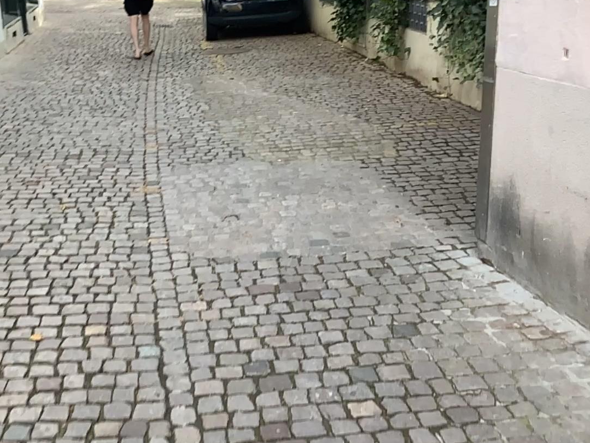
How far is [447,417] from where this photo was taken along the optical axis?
2814mm

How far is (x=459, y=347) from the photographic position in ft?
10.7

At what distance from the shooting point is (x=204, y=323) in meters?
3.49

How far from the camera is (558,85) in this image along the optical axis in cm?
334

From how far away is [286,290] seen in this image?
3.79 metres

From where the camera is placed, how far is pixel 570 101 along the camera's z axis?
3276 millimetres

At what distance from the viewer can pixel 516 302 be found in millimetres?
3608

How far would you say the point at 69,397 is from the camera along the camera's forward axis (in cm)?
291

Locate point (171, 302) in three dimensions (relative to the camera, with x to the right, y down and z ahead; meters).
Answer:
(-0.52, 0.34, 3.68)

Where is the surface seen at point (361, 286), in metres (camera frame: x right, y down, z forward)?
(0.28, 0.28, 3.82)

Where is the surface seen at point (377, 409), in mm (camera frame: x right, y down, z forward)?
(257, 594, 2865)

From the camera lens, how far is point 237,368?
124 inches
